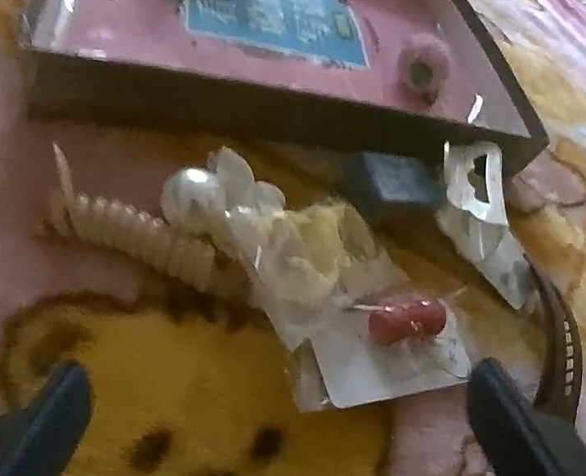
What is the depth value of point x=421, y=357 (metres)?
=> 0.193 metres
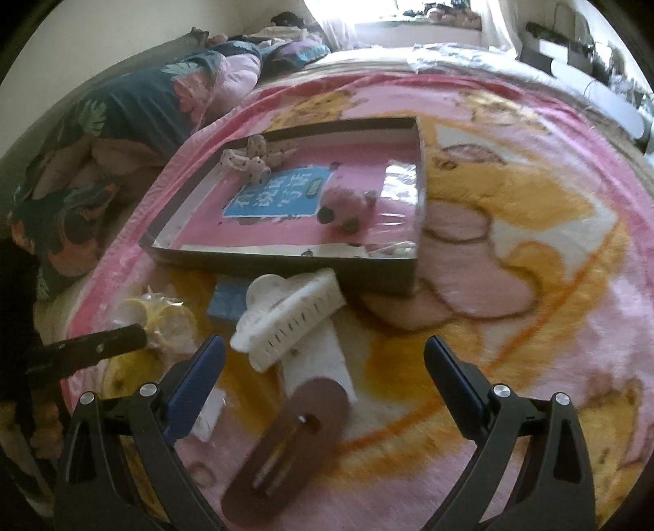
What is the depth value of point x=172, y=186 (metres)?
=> 0.402 metres
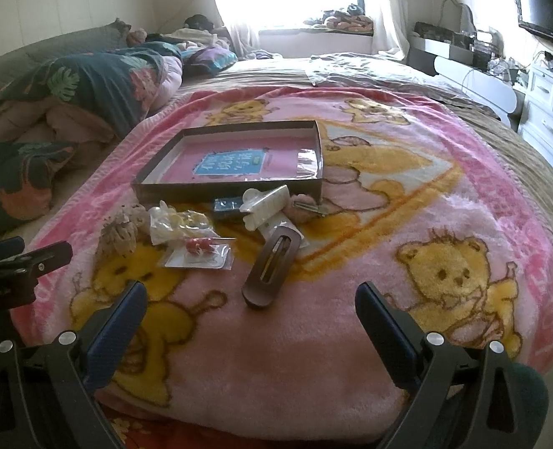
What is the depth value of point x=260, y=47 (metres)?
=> 2.370 metres
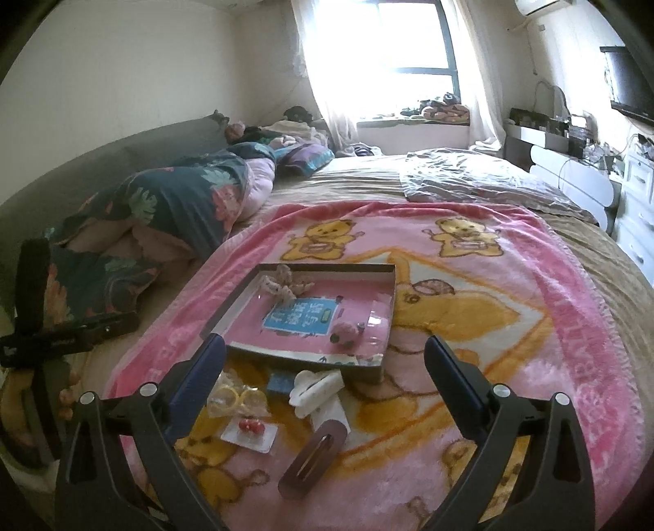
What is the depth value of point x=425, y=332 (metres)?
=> 0.352 metres
